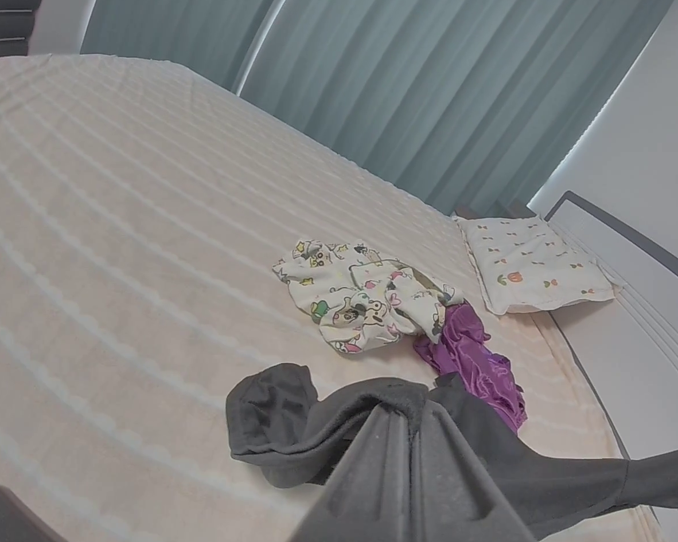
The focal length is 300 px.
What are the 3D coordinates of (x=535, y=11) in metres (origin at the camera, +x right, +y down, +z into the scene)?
(0.920, -1.334, 0.960)

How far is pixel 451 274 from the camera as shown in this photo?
0.83m

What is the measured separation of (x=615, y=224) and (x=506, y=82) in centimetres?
95.0

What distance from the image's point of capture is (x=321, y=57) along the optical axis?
1372 mm

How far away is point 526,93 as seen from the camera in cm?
119.5

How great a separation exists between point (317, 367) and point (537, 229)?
113.7 centimetres

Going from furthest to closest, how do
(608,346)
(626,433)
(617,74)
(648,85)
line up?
(617,74) → (648,85) → (608,346) → (626,433)

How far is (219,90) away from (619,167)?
1799 mm

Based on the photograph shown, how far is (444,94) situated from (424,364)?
4.625 ft

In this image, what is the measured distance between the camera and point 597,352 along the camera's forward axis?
639mm

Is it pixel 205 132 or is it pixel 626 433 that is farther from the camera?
pixel 205 132

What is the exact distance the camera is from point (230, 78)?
1.51m

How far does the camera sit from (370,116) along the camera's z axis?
1472mm

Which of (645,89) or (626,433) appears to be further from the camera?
(645,89)

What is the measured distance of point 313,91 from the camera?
1.47 meters

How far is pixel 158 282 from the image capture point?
0.38 m

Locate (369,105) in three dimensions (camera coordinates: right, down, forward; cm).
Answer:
(13.3, -87.4, 144.3)

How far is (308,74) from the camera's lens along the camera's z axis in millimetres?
1434

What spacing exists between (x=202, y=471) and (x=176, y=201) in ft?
1.44

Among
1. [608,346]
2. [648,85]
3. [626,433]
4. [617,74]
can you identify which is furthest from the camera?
[617,74]

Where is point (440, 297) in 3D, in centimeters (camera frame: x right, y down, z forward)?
(17.1, 4.7, 48.8)

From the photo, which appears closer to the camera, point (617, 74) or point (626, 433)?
point (626, 433)

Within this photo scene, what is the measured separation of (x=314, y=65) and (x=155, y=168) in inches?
49.00
